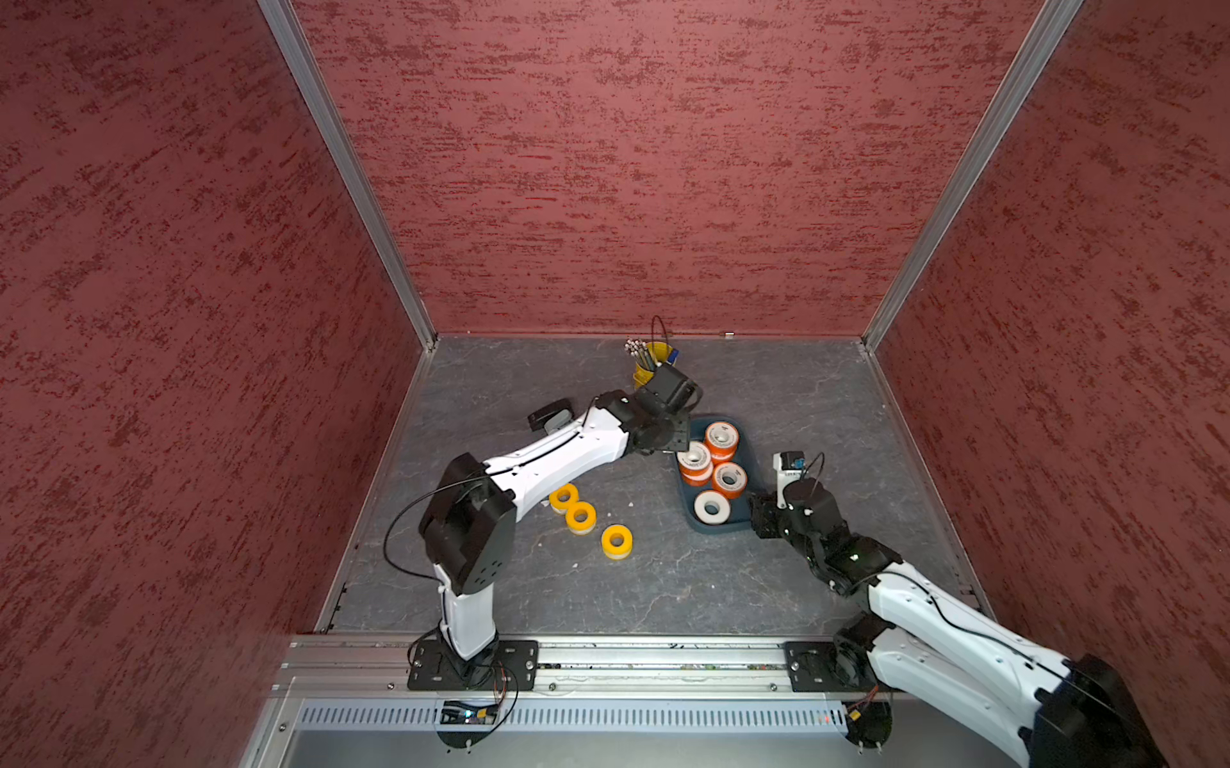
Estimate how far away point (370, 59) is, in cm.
77.3
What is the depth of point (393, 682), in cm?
73.7
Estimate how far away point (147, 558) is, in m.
0.537
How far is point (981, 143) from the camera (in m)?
0.852
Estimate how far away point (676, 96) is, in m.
0.810
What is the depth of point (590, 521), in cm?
89.7
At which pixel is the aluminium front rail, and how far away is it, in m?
(729, 663), 0.768 m
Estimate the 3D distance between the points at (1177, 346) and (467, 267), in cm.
121.2
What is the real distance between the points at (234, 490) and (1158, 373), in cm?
125.1
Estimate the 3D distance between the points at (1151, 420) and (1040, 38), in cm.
60.8
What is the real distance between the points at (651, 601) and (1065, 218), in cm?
91.1
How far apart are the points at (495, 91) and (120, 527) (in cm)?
79.9
